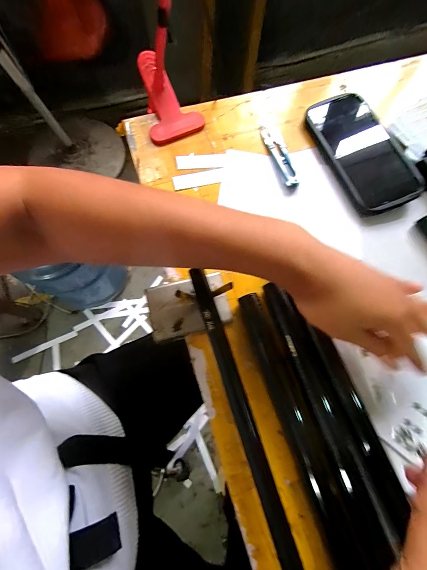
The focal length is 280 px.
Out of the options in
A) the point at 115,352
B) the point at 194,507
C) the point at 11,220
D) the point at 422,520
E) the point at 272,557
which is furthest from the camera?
the point at 194,507

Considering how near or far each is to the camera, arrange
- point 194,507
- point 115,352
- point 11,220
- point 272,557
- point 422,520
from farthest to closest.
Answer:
1. point 194,507
2. point 115,352
3. point 272,557
4. point 11,220
5. point 422,520

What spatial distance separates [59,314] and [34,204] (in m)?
0.931

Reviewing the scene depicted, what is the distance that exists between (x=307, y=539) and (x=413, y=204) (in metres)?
0.361

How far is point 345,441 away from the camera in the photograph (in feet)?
0.815

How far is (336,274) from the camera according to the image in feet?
0.654

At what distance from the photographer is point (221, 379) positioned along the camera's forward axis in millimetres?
275

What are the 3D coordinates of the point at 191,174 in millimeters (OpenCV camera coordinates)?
(-27, -137, 347)

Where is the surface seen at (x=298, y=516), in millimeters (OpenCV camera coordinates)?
(75, 202, 245)

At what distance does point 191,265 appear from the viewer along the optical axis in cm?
24.2

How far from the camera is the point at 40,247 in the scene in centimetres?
21.5

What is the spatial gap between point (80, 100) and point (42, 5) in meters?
0.345

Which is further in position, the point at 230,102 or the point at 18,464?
the point at 230,102

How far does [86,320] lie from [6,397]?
0.800 m

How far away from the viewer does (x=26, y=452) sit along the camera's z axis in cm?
25.2

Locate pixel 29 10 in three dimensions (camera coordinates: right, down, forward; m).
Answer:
(-0.638, -0.952, 0.973)

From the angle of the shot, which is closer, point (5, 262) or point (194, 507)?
point (5, 262)

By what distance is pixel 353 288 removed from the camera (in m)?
0.201

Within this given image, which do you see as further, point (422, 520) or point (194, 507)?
point (194, 507)

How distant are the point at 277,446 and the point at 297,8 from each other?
1.687 meters

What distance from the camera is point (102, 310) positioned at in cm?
101.6

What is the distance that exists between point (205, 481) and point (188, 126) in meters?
0.951

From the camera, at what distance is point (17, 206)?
0.622 feet
